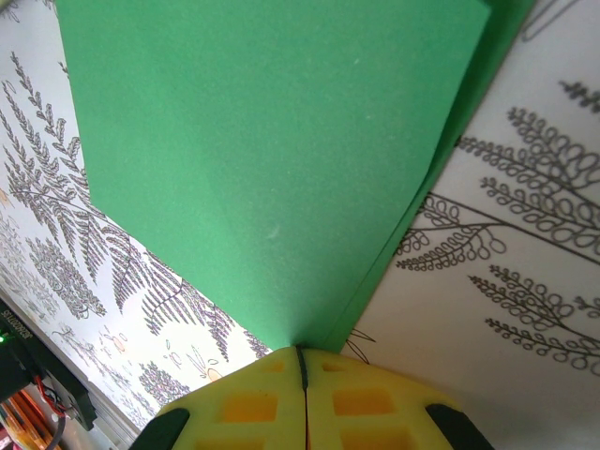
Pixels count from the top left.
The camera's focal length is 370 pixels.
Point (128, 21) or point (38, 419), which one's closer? point (128, 21)
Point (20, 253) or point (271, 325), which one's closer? point (271, 325)
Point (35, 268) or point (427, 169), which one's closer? point (427, 169)
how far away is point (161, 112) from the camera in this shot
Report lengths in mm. approx. 81 mm
